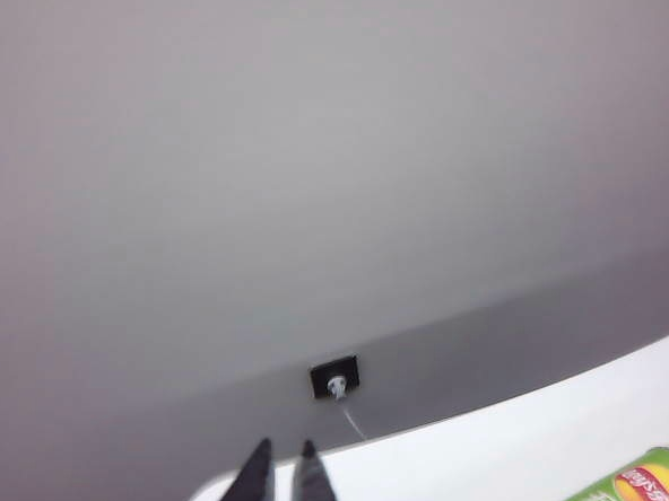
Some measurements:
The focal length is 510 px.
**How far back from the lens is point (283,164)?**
66.0 cm

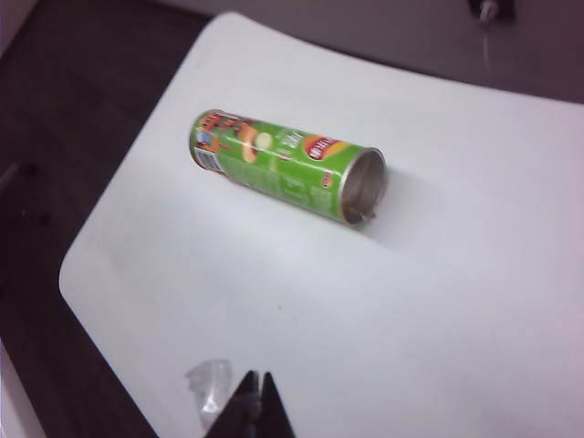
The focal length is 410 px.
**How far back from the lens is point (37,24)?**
302.5 cm

